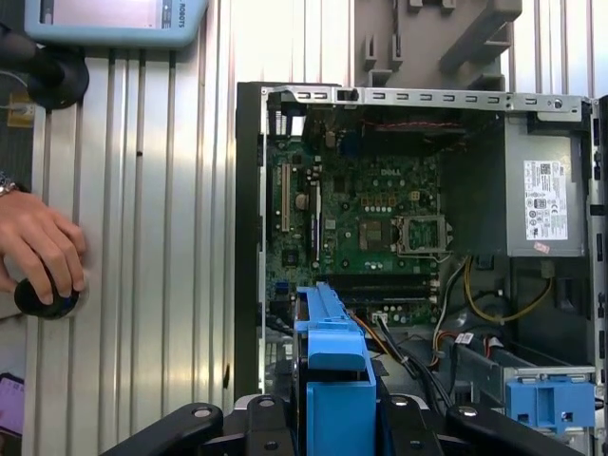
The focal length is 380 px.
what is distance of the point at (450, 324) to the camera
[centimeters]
50.3 centimeters, roughly.
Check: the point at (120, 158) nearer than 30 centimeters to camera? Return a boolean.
False
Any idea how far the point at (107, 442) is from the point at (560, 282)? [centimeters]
Straight line: 57.2 centimeters.
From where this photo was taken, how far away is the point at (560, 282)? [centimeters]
The camera is 36.7 centimeters from the point at (560, 282).
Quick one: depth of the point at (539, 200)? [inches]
Roughly 14.4 inches.
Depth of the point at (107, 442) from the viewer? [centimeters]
The point at (107, 442) sits about 48.9 centimeters away.
